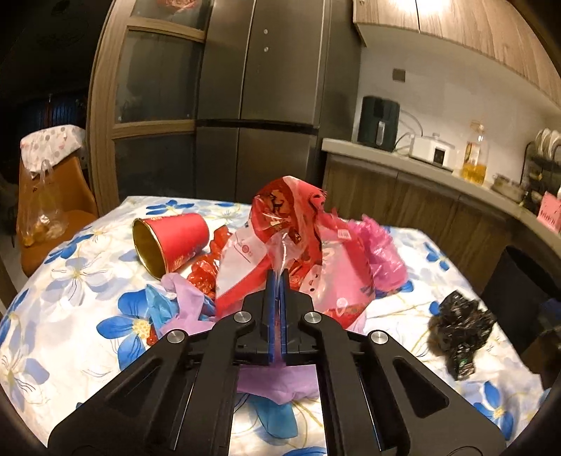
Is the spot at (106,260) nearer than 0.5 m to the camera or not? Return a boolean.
true
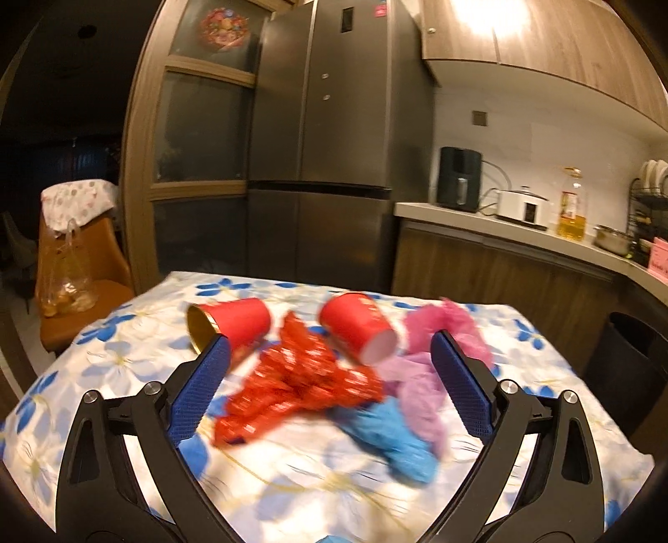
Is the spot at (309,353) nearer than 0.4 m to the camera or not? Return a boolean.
true
